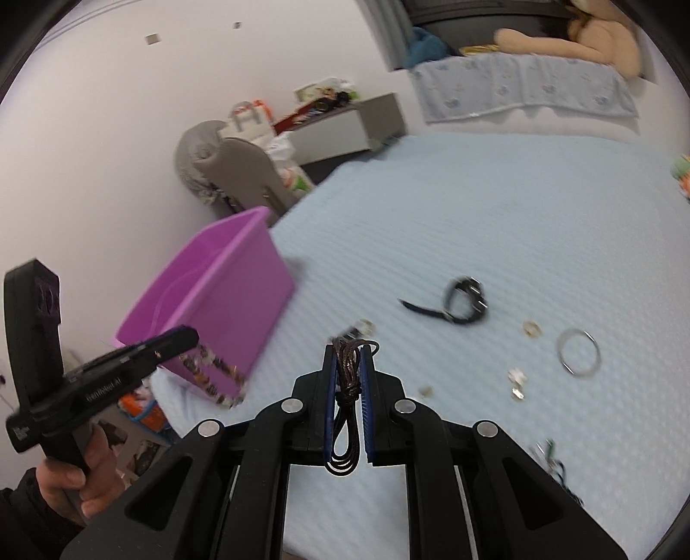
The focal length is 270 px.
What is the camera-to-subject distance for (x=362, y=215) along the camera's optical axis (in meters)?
0.69

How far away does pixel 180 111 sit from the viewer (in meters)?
1.06

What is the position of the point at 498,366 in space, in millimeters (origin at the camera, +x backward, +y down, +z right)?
(-291, 92, 195)

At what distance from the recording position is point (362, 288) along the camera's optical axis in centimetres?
48.8

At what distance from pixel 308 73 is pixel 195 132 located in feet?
2.37

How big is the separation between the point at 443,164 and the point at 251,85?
4.816 ft

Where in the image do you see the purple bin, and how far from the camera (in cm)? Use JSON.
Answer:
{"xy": [207, 297], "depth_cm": 34.7}

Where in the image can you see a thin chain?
(556, 470)

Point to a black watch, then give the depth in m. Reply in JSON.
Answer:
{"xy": [462, 302], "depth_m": 0.384}

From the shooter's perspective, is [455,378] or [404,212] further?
[404,212]

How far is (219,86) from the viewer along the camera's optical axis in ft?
3.90

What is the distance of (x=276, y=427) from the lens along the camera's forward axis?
6.6 centimetres

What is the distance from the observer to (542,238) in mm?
403

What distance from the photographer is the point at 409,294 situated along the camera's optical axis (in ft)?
1.42

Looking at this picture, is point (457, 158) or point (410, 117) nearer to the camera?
point (457, 158)

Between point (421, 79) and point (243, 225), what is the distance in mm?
1133

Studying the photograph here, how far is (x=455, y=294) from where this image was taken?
39.9 centimetres

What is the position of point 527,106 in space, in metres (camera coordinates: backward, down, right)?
(-0.750, -0.850, 0.814)

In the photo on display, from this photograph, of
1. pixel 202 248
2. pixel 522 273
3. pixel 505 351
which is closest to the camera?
pixel 505 351

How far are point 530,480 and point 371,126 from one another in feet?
3.80

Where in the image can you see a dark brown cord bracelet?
(348, 379)
